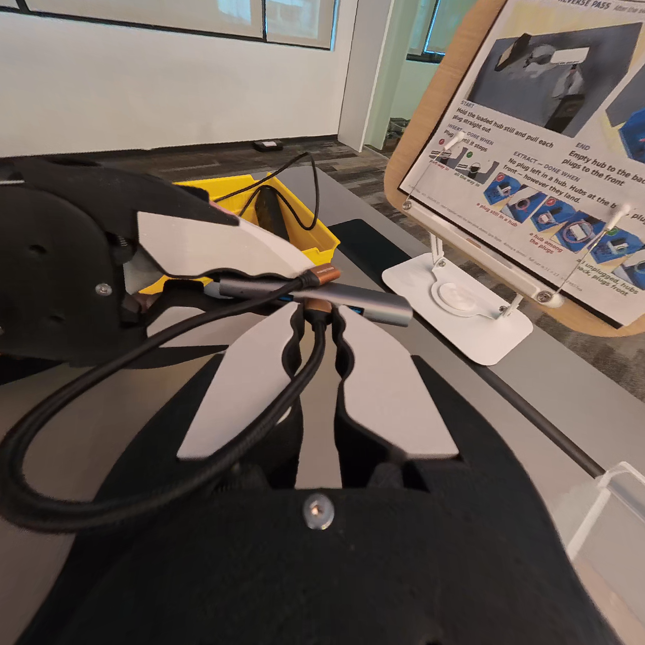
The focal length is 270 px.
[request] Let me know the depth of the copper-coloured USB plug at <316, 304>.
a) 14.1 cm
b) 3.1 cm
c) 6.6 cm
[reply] a)
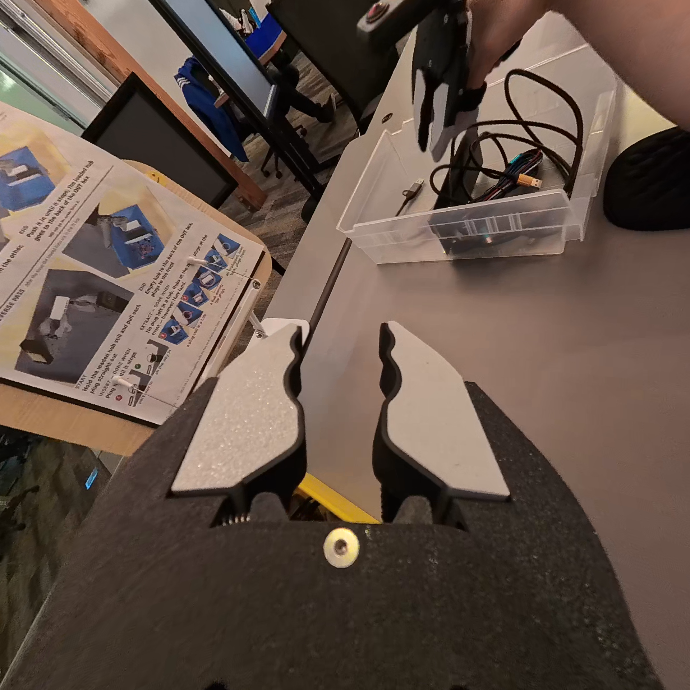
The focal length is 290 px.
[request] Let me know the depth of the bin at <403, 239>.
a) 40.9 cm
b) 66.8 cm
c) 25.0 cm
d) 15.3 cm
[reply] a)
